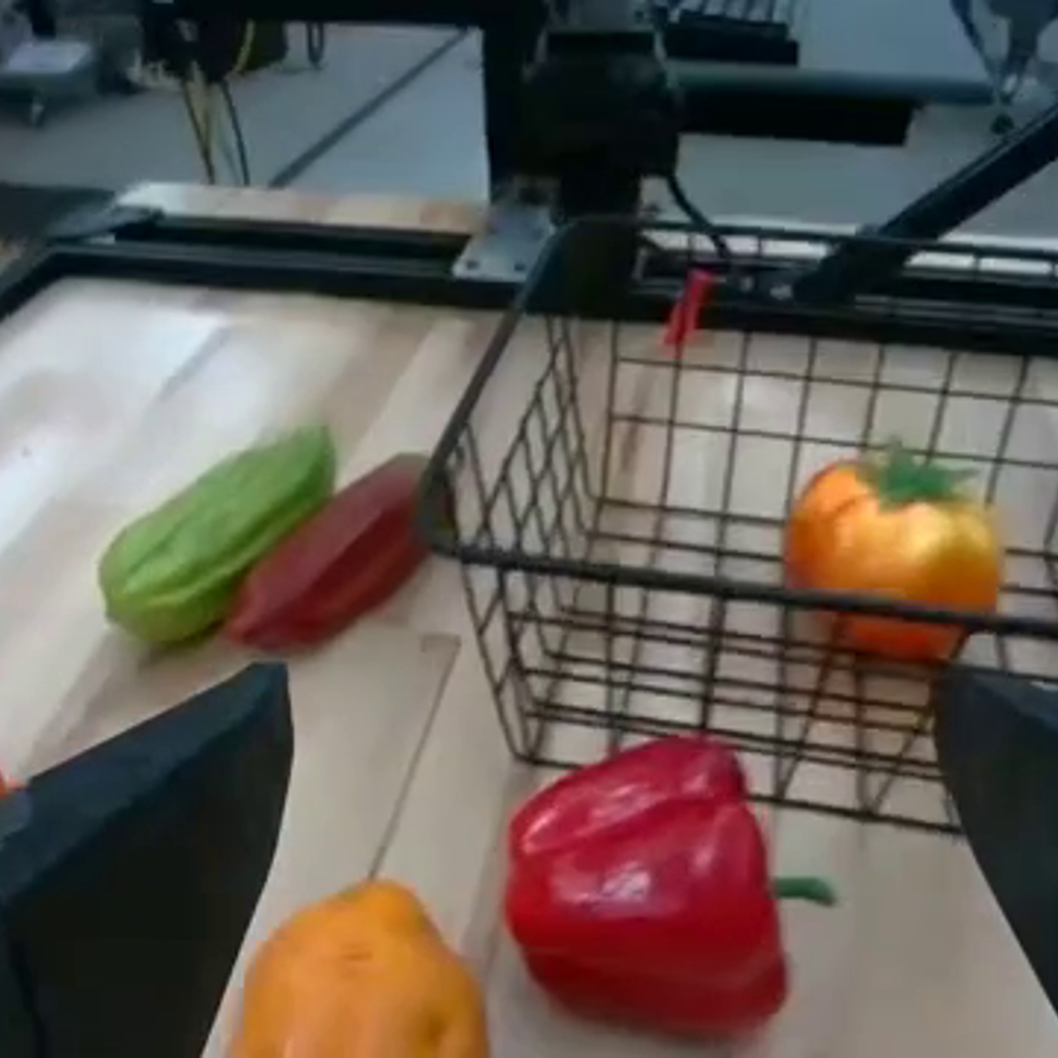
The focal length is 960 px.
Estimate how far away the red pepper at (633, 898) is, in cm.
24.8
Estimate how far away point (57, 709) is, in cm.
35.4
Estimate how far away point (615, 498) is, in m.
0.450
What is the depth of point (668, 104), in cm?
51.4
